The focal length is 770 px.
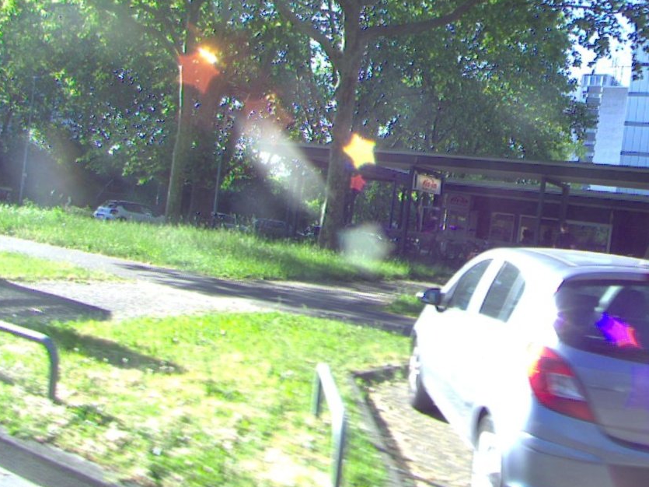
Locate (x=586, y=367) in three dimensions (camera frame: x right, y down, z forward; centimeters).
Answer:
(124, 57, 348)

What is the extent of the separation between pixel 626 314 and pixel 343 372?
3044mm

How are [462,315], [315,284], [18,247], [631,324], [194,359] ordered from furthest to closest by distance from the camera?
1. [18,247]
2. [315,284]
3. [194,359]
4. [462,315]
5. [631,324]

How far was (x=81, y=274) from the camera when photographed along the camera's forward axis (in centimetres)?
1238

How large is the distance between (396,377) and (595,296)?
385 centimetres

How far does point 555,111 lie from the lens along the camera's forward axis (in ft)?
148

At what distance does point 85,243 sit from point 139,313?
338 inches

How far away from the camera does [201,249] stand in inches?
681

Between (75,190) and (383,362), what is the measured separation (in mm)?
53231

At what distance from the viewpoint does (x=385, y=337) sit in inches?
351

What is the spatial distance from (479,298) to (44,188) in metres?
54.2

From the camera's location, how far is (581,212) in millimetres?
34057

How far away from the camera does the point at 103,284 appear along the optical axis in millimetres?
12112

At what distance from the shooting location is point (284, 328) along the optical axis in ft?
30.4

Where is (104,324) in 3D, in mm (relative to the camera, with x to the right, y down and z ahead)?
(-2240, 817, 8499)

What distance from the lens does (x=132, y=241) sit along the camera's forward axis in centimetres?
1795

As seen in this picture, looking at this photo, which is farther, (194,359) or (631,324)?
(194,359)

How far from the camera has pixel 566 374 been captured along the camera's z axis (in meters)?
3.53

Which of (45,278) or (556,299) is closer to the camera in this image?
(556,299)

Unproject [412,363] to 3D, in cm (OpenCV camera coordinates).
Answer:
(77, 101, 662)

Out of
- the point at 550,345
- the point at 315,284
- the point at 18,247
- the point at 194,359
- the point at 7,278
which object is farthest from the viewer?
the point at 18,247

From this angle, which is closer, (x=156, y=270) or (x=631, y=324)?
(x=631, y=324)

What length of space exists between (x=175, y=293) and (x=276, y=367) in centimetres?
519
